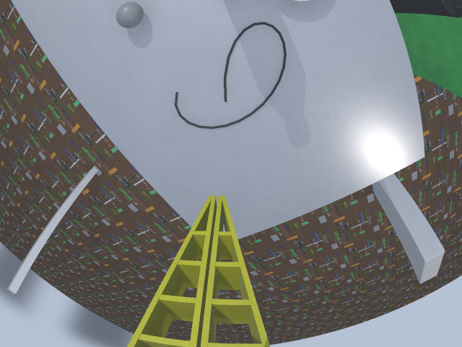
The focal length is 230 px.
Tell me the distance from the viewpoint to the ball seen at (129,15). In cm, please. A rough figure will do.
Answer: 25 cm from the camera.
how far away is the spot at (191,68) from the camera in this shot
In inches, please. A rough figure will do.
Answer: That's 13 in.
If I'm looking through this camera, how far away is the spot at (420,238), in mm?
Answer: About 757 mm.
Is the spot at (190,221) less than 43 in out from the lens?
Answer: yes
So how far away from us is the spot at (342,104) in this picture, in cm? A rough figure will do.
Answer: The spot at (342,104) sits about 36 cm away.
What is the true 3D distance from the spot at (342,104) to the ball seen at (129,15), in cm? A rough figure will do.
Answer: Just about 36 cm.
